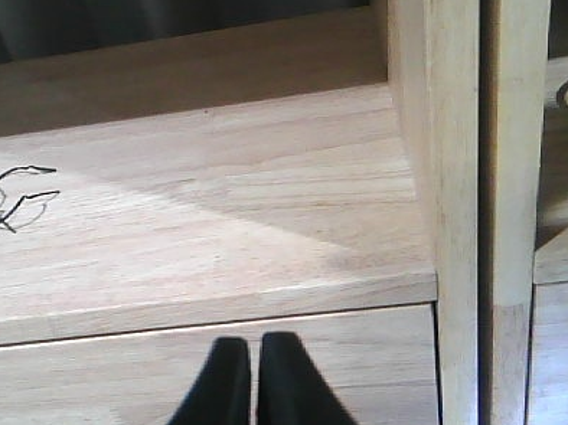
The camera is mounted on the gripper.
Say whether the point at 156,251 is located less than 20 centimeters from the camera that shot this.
No

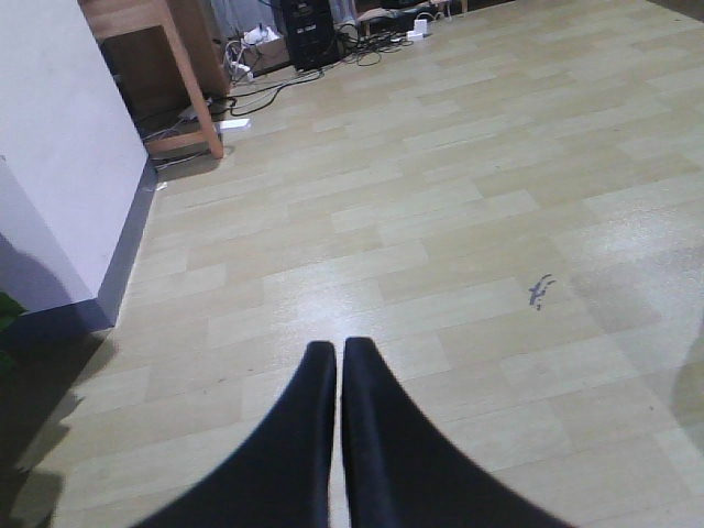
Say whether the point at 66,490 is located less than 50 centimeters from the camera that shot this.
No

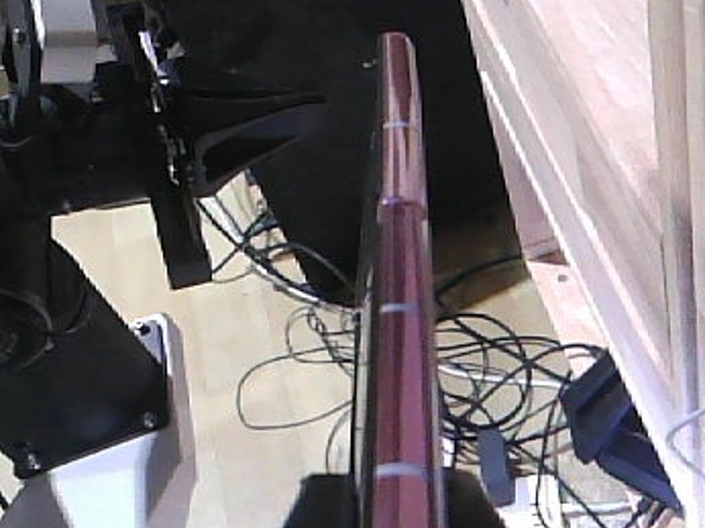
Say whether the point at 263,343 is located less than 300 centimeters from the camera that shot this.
Yes

